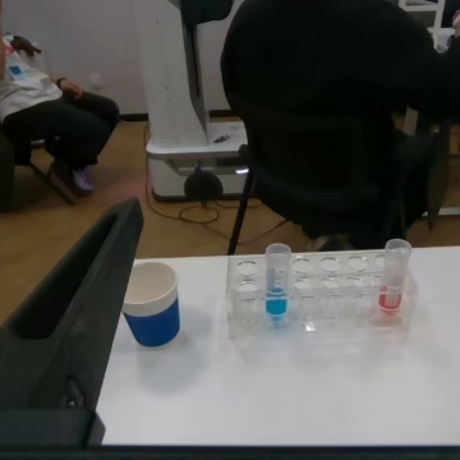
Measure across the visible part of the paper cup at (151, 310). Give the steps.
Actual size: about 10.2 cm
Endpoints: (151, 263), (151, 346)
Apparent size = 346 - 263 = 83 px
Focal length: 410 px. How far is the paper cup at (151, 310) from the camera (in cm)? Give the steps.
Depth = focal length * actual size / apparent size = 410 * 10.2 / 83 = 50.4 cm
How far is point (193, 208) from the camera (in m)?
2.177
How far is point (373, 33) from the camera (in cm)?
92.7
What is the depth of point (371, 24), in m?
0.923
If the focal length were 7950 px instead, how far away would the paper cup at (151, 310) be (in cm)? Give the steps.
Depth = focal length * actual size / apparent size = 7950 * 10.2 / 83 = 977.0 cm
